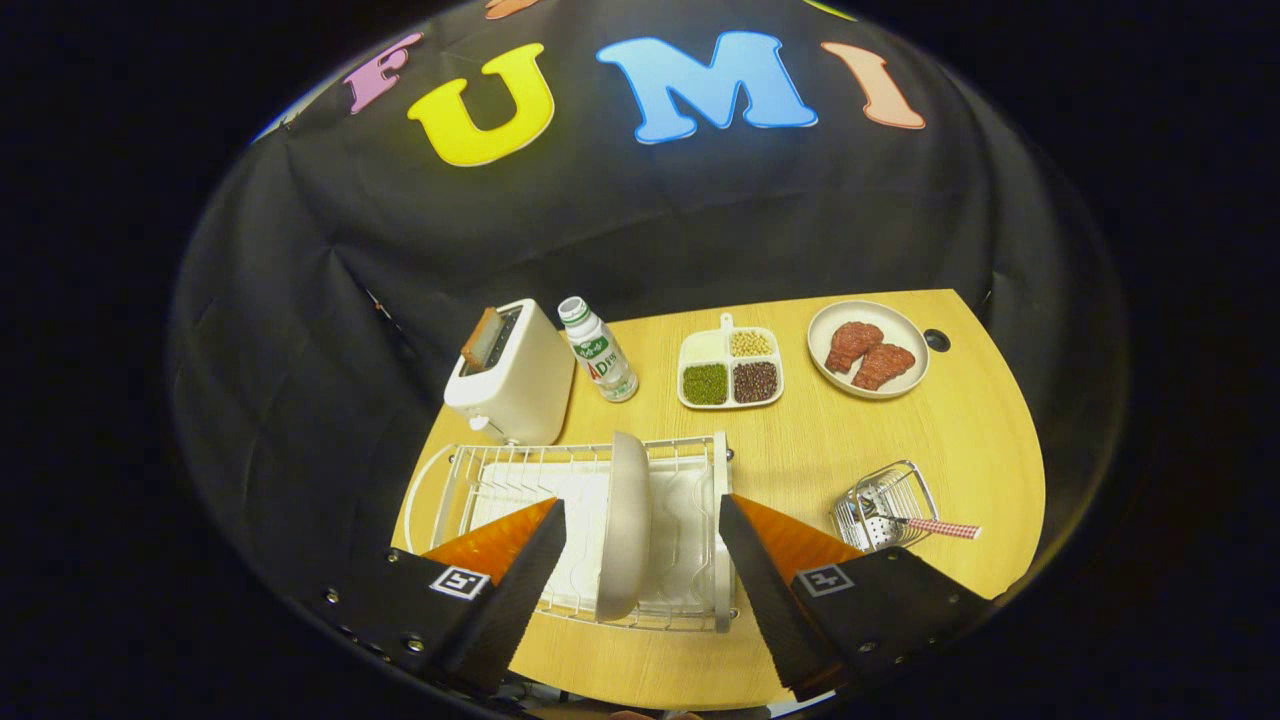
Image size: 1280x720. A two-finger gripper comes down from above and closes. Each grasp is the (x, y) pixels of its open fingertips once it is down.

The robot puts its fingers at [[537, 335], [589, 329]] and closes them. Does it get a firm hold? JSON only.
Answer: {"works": false, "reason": "slips"}

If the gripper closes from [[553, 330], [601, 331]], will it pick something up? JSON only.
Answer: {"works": false, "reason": "slips"}

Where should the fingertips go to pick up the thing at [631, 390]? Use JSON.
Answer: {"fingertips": [[564, 335], [598, 312]]}

